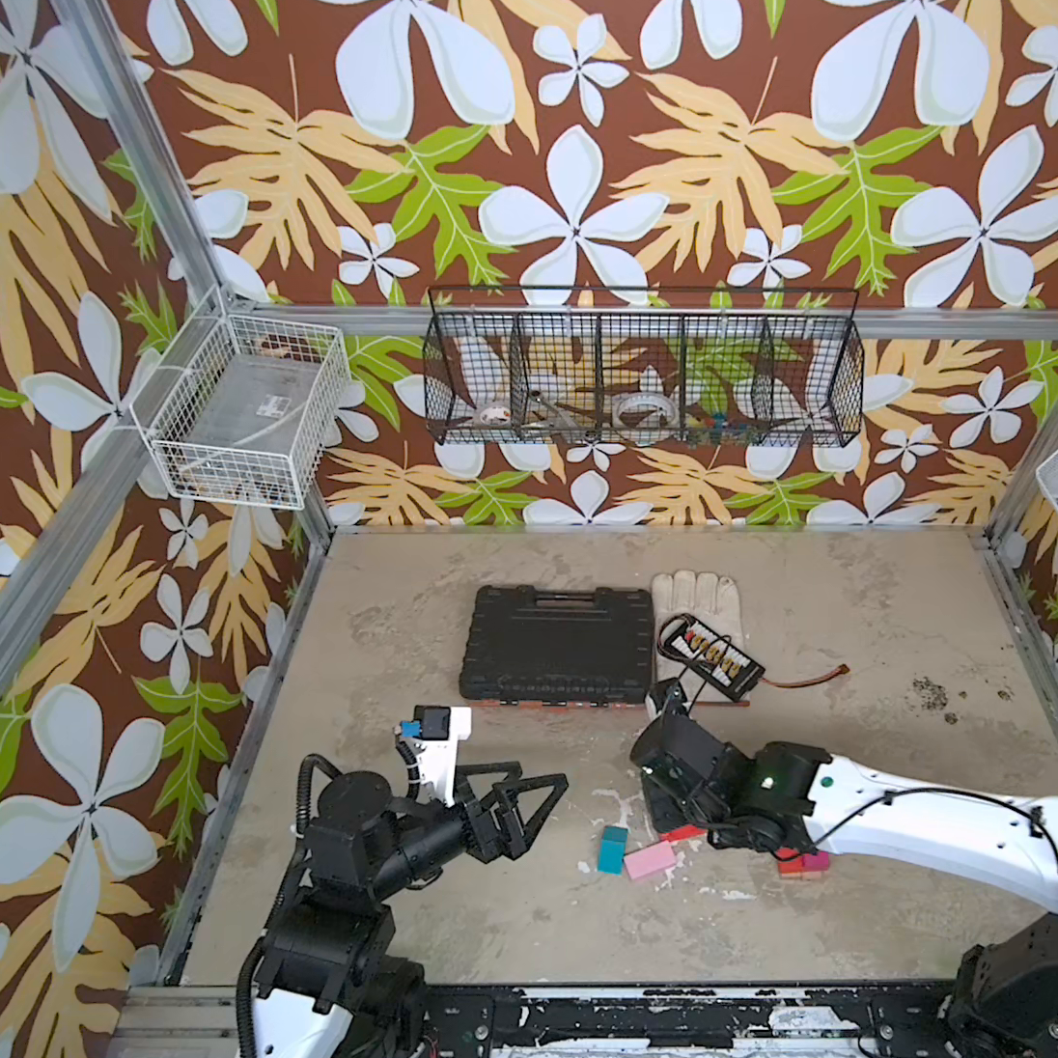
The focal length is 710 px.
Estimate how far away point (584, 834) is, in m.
0.896
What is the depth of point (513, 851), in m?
0.622
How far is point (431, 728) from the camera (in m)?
0.645
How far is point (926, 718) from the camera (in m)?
1.000
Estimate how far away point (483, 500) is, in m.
1.226
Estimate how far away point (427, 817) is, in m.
0.635
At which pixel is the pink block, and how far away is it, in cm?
(654, 858), 86.7 cm
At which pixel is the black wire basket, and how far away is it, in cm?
(602, 364), 98.2 cm
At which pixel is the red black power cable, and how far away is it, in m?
(844, 669), 1.046 m
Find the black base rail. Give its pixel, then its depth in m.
(884, 1028), 0.756 m
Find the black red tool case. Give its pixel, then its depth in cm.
(521, 647), 101.2 cm
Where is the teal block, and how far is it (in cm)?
(610, 859), 86.9 cm
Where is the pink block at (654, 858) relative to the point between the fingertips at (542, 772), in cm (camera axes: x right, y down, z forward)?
12.1, 14.1, 14.9
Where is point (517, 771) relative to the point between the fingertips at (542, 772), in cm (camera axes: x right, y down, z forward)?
-3.0, 0.8, 3.7
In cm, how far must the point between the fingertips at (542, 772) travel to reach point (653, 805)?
11.7
